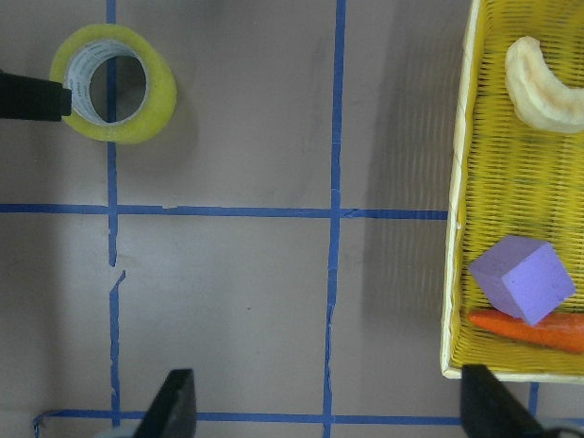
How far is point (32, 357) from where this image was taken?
500 millimetres

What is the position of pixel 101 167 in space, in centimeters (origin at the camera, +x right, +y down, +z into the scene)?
(-20.8, -5.6, 47.7)

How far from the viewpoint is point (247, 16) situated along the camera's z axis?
18.08 inches

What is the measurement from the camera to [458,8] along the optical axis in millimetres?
459

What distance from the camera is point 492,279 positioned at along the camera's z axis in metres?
0.425

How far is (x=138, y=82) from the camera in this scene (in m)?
0.467

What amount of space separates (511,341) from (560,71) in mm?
290

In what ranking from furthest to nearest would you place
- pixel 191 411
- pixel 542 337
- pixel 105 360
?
1. pixel 105 360
2. pixel 542 337
3. pixel 191 411

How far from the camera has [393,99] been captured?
468mm

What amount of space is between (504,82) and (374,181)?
168 mm

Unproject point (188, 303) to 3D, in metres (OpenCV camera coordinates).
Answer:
(-0.117, 0.095, 0.492)

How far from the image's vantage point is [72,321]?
49.5cm

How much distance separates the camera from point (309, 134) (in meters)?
0.472

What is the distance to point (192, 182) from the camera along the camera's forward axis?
0.478m

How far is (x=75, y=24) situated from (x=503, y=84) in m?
0.456

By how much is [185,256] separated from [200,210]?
0.054 metres

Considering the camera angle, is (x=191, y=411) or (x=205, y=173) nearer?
(x=191, y=411)

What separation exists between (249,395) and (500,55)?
46.2cm

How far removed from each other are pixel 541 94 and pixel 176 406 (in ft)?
1.436

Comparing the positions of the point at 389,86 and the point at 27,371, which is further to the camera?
the point at 27,371

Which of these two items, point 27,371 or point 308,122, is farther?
point 27,371

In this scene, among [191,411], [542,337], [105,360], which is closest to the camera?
[191,411]

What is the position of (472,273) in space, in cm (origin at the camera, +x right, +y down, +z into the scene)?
(19.0, 5.7, 46.2)
